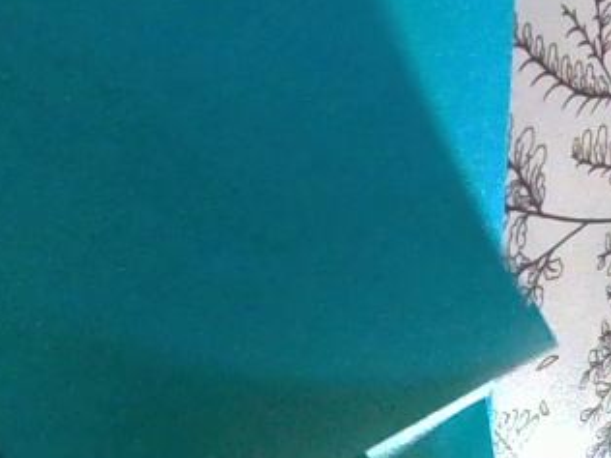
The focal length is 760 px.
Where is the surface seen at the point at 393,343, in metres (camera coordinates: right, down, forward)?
(0.010, 0.012, 0.081)

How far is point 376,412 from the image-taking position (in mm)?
82

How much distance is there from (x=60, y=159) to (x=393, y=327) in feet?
0.13

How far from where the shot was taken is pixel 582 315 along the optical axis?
109 mm

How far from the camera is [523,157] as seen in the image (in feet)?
0.29

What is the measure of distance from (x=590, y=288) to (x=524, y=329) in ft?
0.06

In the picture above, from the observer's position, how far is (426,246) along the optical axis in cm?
8.1

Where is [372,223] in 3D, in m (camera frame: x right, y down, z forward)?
(0.007, -0.001, 0.075)

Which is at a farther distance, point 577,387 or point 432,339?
point 577,387

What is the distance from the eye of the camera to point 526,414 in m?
0.11

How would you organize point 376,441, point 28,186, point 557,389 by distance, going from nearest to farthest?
point 28,186, point 376,441, point 557,389

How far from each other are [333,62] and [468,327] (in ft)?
0.12

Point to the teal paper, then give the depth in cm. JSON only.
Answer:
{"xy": [93, 165], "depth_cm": 5.8}

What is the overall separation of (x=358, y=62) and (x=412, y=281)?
25mm

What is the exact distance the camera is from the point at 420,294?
82mm

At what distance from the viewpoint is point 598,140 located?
0.10 m

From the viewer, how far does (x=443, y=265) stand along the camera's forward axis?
0.273 feet

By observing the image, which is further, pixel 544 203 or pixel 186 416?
pixel 544 203
